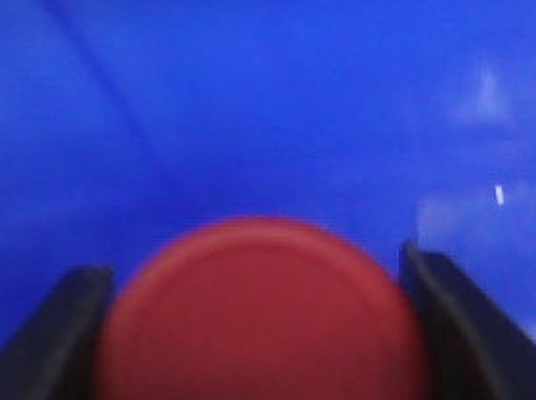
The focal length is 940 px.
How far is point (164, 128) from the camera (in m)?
0.23
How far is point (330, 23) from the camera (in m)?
0.20
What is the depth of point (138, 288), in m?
0.11
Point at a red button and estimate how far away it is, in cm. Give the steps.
Pixel: (264, 372)
Endpoints: (96, 385), (428, 385)
Apparent size = 428 − 96 = 332 px
Physical size ≈ 3.5 cm
Distance from the camera = focal length × physical size ÷ apparent size = 940 × 3.5 ÷ 332 = 9.9 cm
